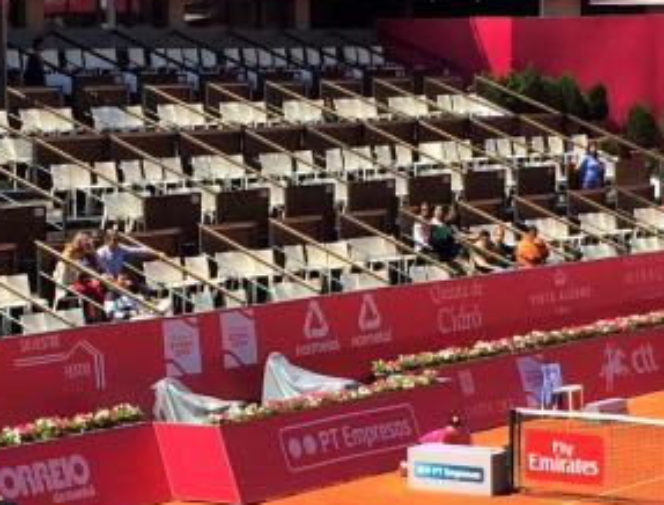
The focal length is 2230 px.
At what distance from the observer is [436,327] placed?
36.4 m

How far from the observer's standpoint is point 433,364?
3401cm

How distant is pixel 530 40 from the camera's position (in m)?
55.4

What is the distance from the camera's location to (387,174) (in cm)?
4425

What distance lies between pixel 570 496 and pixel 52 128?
15374 mm

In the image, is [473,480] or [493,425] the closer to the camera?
[473,480]

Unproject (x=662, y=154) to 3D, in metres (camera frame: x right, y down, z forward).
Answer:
(7.70, -2.29, 52.69)

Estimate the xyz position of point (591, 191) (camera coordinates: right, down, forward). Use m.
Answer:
(5.33, -1.26, 46.51)

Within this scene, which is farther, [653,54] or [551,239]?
[653,54]

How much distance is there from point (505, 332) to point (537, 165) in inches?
368

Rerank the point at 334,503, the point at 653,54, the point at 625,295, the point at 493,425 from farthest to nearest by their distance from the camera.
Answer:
the point at 653,54 → the point at 625,295 → the point at 493,425 → the point at 334,503

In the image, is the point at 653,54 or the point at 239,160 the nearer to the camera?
the point at 239,160

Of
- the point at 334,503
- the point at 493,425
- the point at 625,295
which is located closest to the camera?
the point at 334,503

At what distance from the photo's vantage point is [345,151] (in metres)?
44.2

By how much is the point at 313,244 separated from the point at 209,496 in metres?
9.97

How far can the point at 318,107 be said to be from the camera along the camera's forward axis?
155ft

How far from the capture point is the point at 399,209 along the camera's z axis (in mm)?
42119

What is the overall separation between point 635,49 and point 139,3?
1205 cm

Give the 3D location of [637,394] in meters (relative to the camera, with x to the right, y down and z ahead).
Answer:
(5.21, 2.43, 38.51)

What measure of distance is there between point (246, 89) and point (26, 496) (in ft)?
69.5

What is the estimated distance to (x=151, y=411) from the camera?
3067cm

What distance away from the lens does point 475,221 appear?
42895 mm

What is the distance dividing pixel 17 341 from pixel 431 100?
2317 centimetres
